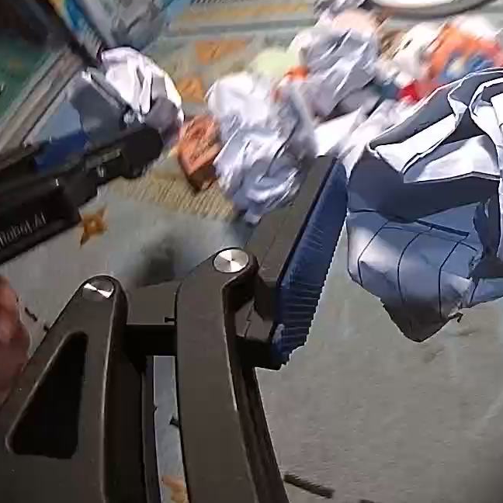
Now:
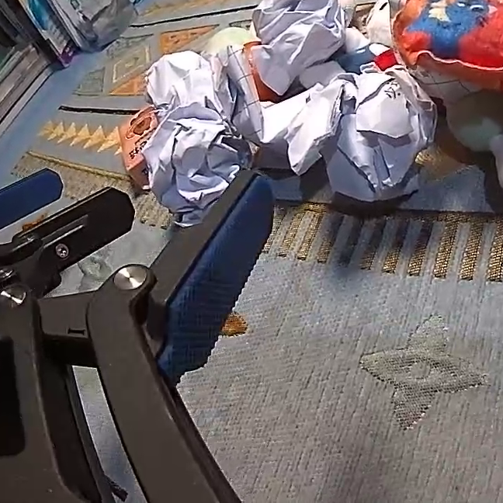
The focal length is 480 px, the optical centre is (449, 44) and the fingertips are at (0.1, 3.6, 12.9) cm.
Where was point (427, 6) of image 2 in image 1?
[448, 61]
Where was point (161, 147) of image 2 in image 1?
[232, 158]
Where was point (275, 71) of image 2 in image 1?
[324, 98]
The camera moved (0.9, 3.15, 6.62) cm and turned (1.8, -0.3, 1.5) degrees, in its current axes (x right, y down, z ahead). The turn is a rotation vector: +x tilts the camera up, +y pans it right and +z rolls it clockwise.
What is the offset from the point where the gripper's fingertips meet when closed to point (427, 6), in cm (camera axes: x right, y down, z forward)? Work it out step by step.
Same point in image 1: (448, 61)
Lens distortion: small
Corrected for the turn = (448, 61) rotated by (-1.8, 0.3, -1.5) degrees = (451, 76)
Parallax in y = 76 - 6 = 70 px
Pixels from centre = 76 - 44 = 32 px
Depth = (focal length * move down - pixels from centre * move ahead) / parallax = (480 * 3.15 - 32 * 6.62) / 70 = (1512 - 211.84) / 70 = 1300.16 / 70 = 18.6 cm
Right of the camera = (x - centre x) * depth / focal length = (427 - 449) * 18.6 / 480 = -0.9 cm
Down from the camera = (y - centre y) * depth / focal length = (6 - 44) * 18.6 / 480 = -1.5 cm
From the fingertips = (right, down, depth) - fingertips = (-0.9, -1.5, 18.6) - (0.1, 3.6, 12.9) = (-1.0, -5.1, 5.7) cm
Between the fingers? no
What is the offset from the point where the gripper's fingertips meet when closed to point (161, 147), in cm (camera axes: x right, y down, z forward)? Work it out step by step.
Same point in image 1: (232, 158)
Lens distortion: too large to triangulate
Depth ~ 19.3 cm
Right of the camera ~ -13.6 cm
Down from the camera ~ 4.9 cm
From the fingertips = (right, down, depth) - fingertips = (-13.6, 4.9, 19.3) - (0.1, 3.6, 12.9) = (-13.7, 1.3, 6.4) cm
Between the fingers? no
